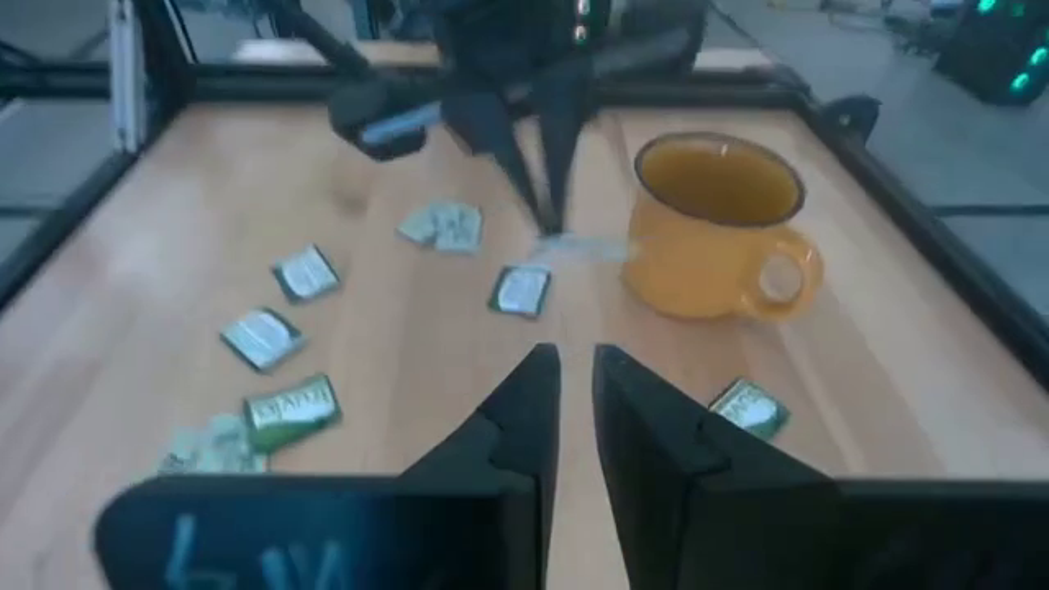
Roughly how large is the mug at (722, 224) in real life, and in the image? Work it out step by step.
True span ~ 13.1 cm
Edge pixels: (721, 314), (725, 134)
Span in the image = sqrt((725 - 721)**2 + (314 - 134)**2) = 180 px
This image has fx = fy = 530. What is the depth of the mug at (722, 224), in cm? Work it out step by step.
Depth = focal length * true span / span in the image = 530 * 13.1 / 180 = 38.6 cm
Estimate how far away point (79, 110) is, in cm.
58.3
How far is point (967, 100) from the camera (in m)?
2.912
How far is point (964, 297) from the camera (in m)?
0.410
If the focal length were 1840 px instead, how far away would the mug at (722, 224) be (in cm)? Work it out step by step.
Depth = focal length * true span / span in the image = 1840 * 13.1 / 180 = 133.9 cm
